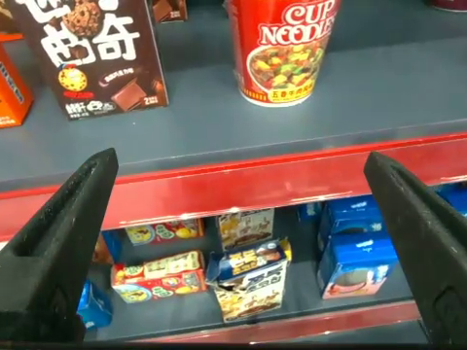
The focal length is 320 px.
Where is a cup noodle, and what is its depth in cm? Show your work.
Location: (283, 48)
Edge pixels: (234, 53), (324, 53)
Apparent size = 324 - 234 = 90 px
True size ≈ 6.8 cm
Distance = focal length × true size / apparent size = 320 × 6.8 / 90 = 24.2 cm
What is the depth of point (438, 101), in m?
0.258
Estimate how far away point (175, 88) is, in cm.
29.3
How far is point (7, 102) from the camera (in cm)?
25.3
